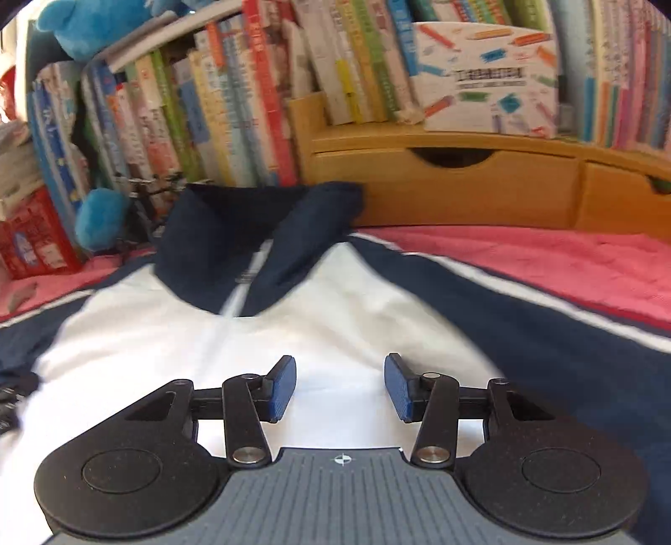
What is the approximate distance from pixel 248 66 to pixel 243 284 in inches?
7.60

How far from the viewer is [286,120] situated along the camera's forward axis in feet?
0.744

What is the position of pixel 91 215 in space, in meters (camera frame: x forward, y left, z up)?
(0.256, 0.276, 0.082)

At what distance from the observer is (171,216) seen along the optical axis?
0.227 m

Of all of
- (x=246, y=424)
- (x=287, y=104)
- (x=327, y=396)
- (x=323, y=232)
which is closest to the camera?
(x=246, y=424)

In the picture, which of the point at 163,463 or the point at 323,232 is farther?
the point at 323,232

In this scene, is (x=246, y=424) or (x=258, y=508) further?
(x=246, y=424)

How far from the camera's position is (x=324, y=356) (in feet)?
0.493

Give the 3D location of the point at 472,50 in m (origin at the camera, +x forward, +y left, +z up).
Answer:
(0.162, -0.093, 0.172)

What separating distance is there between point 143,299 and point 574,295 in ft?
0.988

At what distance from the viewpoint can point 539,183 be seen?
0.207 m

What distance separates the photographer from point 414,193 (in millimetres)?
236

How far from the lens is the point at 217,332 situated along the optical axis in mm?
182

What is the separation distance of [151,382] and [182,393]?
0.105 metres

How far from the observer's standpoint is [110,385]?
153 millimetres

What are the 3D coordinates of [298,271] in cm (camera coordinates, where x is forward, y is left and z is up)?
(18.6, 2.6, 1.1)

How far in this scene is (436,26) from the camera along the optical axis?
0.158m

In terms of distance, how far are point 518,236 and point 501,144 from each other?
72mm

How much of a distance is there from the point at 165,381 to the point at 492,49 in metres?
0.308

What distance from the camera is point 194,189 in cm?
24.0

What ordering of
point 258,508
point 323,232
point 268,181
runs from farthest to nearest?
point 268,181 → point 323,232 → point 258,508

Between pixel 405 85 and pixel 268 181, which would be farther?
pixel 268 181

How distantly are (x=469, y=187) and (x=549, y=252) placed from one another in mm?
80
